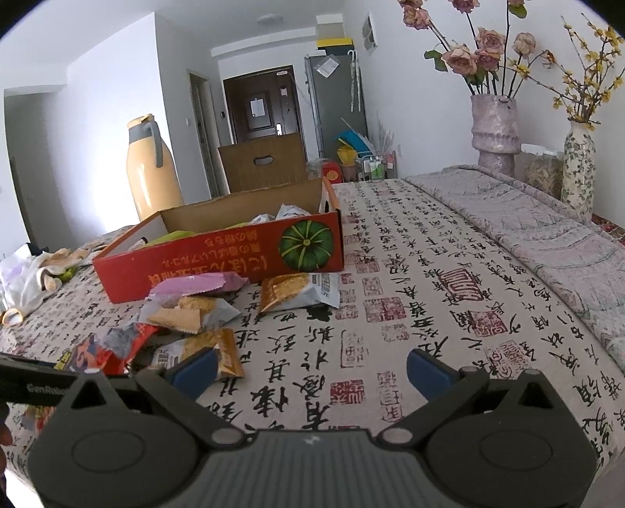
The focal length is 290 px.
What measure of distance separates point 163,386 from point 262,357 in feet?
0.498

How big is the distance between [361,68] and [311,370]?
319.0cm

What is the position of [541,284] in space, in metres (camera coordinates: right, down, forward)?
(0.238, 0.002, 0.236)

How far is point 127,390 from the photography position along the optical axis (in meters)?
0.070

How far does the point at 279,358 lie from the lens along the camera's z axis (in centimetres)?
21.7

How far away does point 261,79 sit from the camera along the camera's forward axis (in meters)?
3.908

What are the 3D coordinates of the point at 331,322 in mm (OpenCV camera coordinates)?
(16, 35, 248)

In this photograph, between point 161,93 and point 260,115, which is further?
point 260,115

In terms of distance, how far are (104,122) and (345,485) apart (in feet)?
11.794

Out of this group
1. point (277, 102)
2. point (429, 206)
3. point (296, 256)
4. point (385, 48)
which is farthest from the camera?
point (277, 102)

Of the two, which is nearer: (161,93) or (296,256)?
(296,256)

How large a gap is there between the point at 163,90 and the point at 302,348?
3.171 meters

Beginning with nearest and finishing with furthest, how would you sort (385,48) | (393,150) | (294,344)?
(294,344) < (385,48) < (393,150)

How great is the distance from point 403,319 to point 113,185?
3471mm

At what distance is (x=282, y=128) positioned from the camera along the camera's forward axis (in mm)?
4382

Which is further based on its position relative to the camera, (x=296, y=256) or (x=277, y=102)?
(x=277, y=102)

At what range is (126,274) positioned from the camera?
31.5 centimetres

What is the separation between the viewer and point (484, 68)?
1.387ft

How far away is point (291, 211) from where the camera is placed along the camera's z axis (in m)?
0.389

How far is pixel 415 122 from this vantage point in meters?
1.416

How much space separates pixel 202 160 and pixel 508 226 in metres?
3.669

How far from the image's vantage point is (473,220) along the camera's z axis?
39.0cm

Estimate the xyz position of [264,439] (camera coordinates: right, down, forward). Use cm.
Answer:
(-1.0, 3.3, 5.4)
